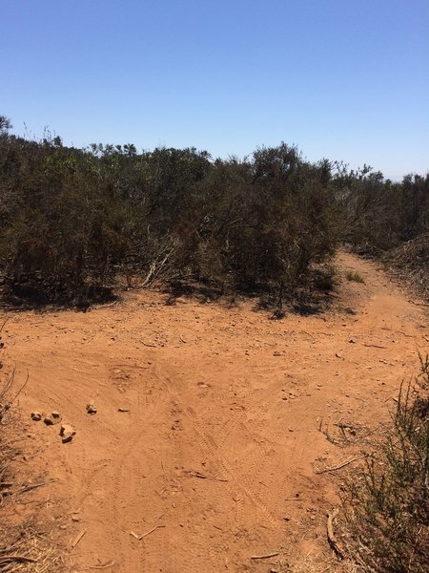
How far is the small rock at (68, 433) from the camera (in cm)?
446.5
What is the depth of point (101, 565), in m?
3.129
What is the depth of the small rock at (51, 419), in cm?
467.6
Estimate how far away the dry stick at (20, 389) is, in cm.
492.6
